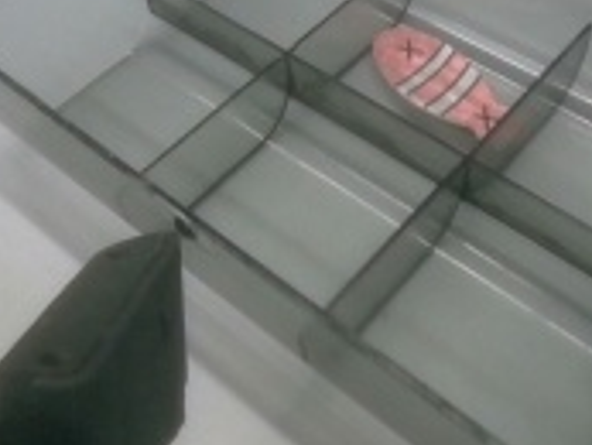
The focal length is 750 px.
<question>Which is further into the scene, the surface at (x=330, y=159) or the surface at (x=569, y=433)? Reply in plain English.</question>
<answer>The surface at (x=330, y=159), it's more distant.</answer>
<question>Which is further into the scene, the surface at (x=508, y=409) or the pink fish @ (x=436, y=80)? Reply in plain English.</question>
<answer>The pink fish @ (x=436, y=80), it's more distant.</answer>
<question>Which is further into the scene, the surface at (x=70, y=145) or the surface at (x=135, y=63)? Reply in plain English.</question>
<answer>The surface at (x=135, y=63), it's more distant.</answer>
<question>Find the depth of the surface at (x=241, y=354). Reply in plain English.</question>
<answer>Close to 184 mm.</answer>
